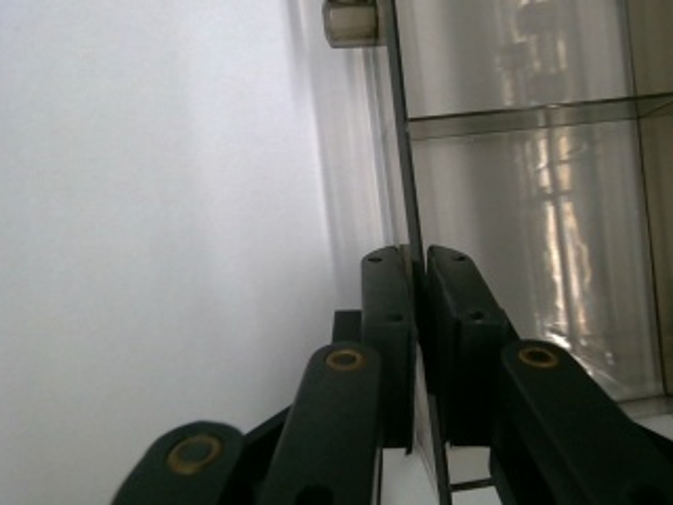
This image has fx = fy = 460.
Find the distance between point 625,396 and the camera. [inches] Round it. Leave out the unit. 4
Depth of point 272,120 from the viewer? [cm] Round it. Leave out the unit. 11
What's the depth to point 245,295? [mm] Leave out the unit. 114
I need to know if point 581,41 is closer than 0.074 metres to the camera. Nope
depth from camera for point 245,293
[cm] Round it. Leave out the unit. 11
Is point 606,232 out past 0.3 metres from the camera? Nope
